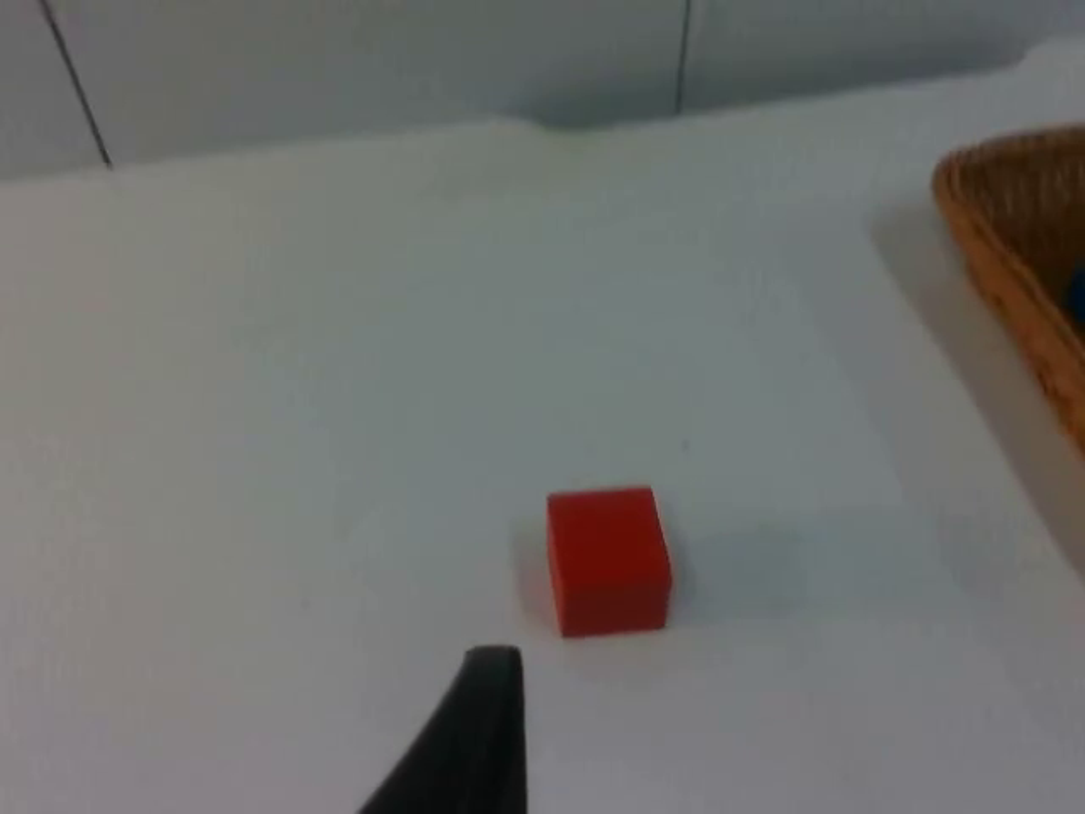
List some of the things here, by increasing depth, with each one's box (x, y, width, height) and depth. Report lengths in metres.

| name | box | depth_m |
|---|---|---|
| red cube | [548, 487, 123, 151] | 0.444 |
| brown wicker basket | [932, 125, 153, 328] | 0.631 |

